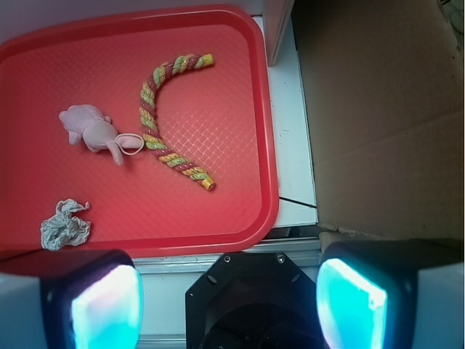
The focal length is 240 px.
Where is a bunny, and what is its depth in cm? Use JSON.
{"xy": [91, 129], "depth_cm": 27.0}
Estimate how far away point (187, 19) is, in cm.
29.8
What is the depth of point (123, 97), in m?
0.296
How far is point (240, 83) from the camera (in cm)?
29.9
